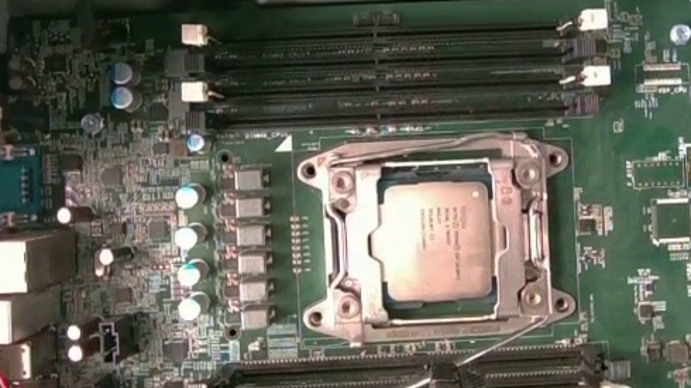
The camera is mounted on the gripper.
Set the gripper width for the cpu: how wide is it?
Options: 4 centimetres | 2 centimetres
4 centimetres
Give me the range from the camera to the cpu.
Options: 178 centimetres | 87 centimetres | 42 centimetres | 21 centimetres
21 centimetres
